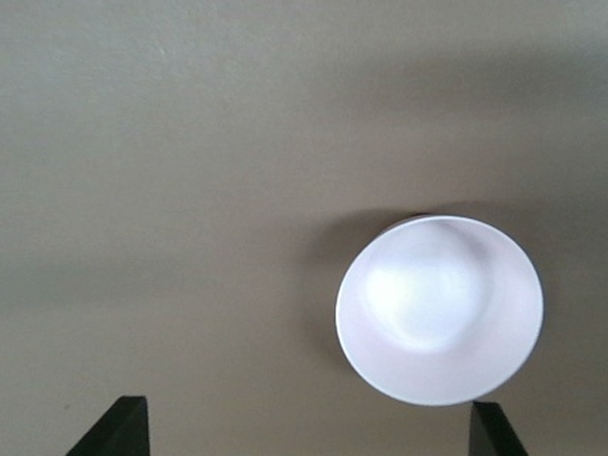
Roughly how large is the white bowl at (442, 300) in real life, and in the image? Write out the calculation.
Physical span ≈ 12.2 cm
Edge pixels: (336, 309), (542, 309)
Span in the image = 542 - 336 = 206 px
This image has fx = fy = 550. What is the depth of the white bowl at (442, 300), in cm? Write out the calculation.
Depth = focal length × physical span / span in the image = 550 × 12.2 / 206 = 32.6 cm
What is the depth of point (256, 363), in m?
0.37
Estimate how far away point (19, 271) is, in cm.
35.2
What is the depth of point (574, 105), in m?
0.32
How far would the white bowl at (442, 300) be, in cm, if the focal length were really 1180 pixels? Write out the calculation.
Depth = focal length × physical span / span in the image = 1180 × 12.2 / 206 = 69.9 cm
